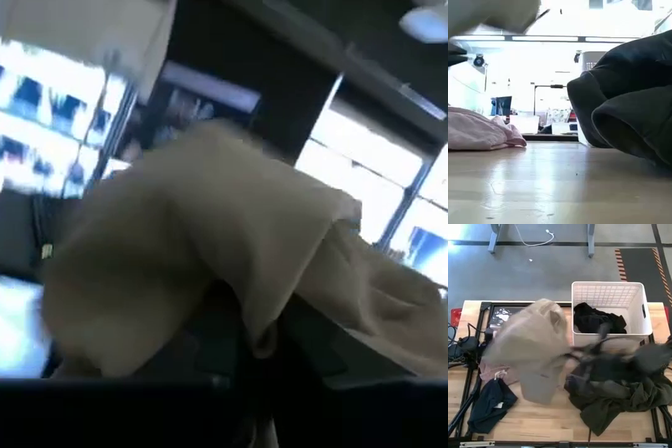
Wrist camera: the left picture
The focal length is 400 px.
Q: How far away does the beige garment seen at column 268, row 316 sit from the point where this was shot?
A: 8.4 centimeters
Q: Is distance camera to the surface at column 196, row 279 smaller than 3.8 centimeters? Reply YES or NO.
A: NO
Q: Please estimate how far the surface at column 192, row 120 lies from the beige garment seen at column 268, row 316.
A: 340.7 centimeters
